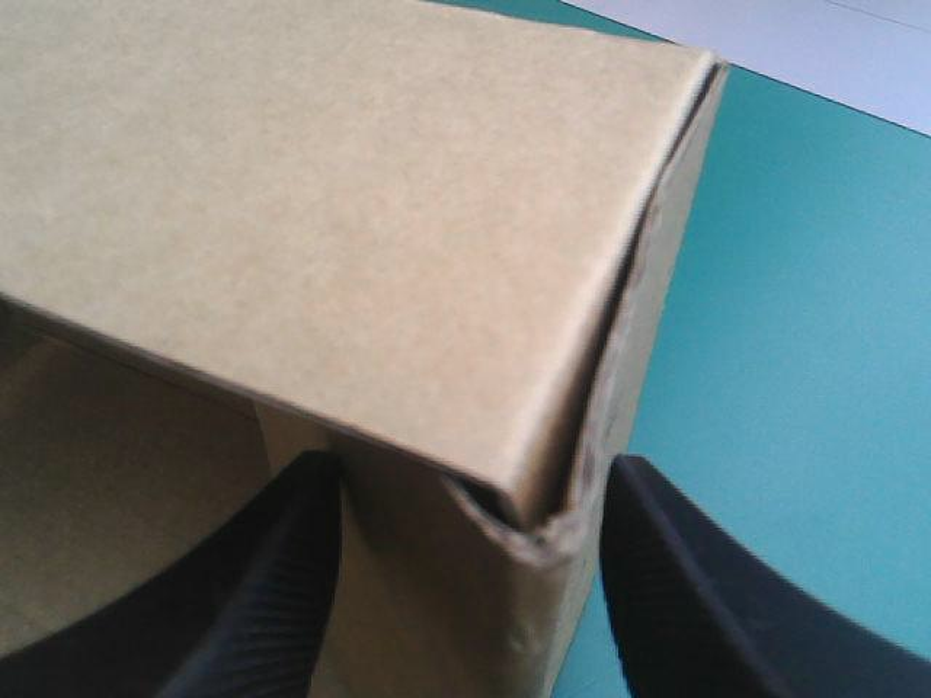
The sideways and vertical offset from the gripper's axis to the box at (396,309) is 1 centimeter to the left and 4 centimeters up.
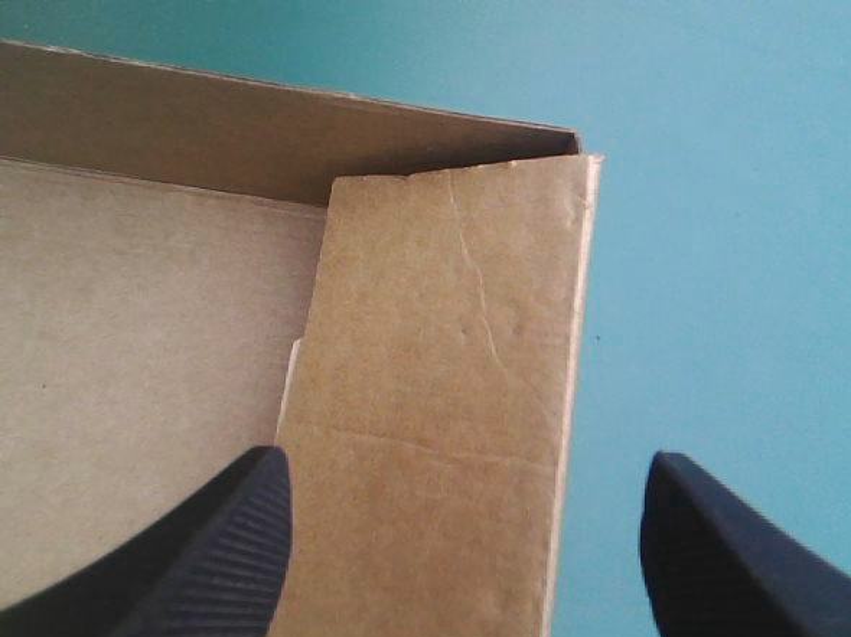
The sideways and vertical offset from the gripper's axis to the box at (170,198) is 12 centimeters to the left and 1 centimeter up.
